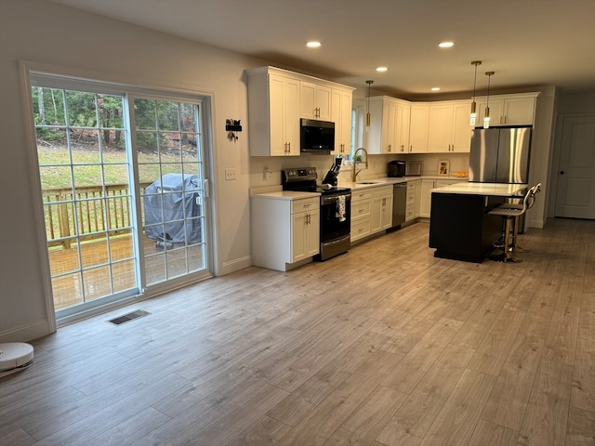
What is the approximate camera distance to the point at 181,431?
2020 millimetres

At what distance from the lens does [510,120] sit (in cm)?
676

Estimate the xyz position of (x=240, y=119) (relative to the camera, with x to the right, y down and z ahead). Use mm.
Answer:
(-671, -1216, 4621)

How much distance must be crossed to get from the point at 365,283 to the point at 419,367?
171 centimetres

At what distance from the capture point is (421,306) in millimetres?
3682

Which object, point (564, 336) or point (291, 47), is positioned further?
point (291, 47)

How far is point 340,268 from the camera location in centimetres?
488

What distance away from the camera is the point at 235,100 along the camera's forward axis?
454cm

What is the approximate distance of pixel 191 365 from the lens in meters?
2.65

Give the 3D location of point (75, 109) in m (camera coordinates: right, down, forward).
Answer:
(-1.83, -0.94, 3.26)

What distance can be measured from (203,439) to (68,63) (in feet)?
9.44

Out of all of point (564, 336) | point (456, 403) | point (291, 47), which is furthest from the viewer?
point (291, 47)

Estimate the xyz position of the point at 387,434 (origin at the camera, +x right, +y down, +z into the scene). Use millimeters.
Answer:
(453, 1068, 1989)

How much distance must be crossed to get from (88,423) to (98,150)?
2254mm

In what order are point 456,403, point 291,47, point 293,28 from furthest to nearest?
point 291,47, point 293,28, point 456,403

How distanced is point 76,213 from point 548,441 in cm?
358

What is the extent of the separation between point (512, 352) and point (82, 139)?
3755 millimetres

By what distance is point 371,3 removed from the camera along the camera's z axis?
302 centimetres

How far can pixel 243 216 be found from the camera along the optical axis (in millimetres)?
4801

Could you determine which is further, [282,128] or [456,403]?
[282,128]

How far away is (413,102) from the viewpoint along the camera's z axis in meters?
7.79

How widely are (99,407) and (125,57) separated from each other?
2.79 meters

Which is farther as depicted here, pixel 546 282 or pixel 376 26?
pixel 546 282
